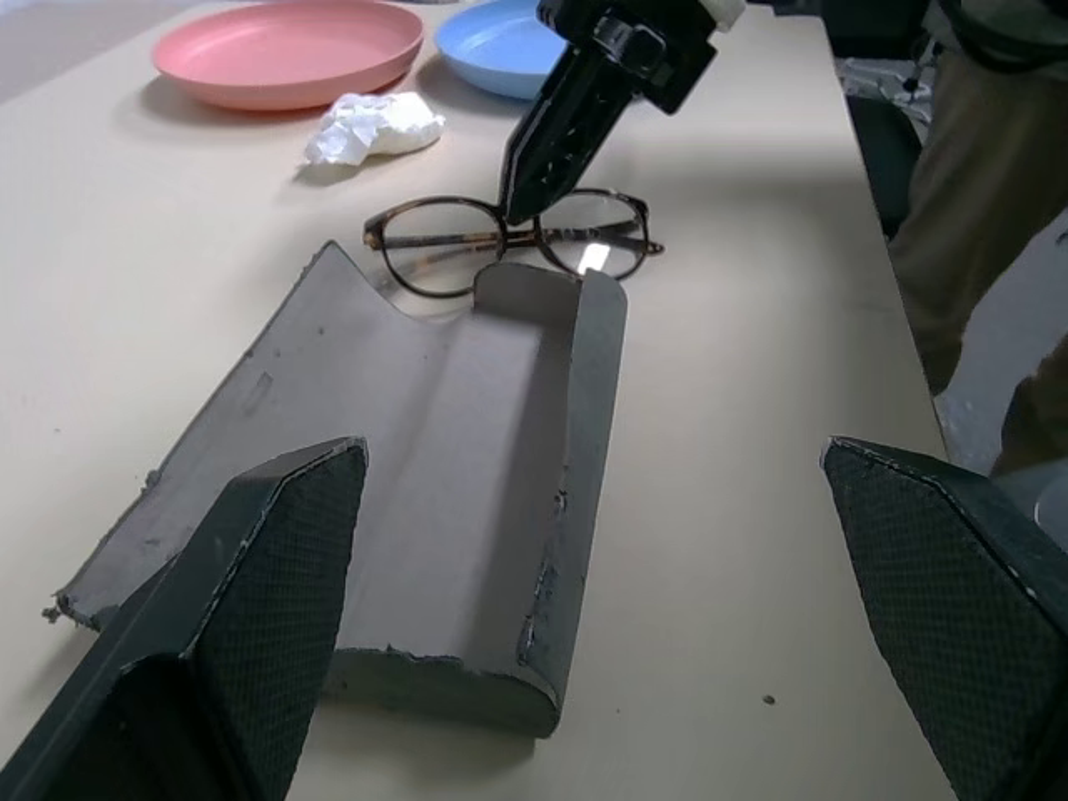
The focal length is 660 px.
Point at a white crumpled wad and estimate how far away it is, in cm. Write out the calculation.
Location: (376, 125)
Endpoints: (320, 131), (445, 127)
Size in the image = sqrt((445 - 320)^2 + (131 - 127)^2) = 125 px
Real size: about 7.6 cm
Depth = focal length * real size / size in the image = 660 * 7.6 / 125 = 40.1 cm
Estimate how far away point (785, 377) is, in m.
0.243
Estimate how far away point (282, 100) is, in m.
0.433
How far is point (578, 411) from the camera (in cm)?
18.6
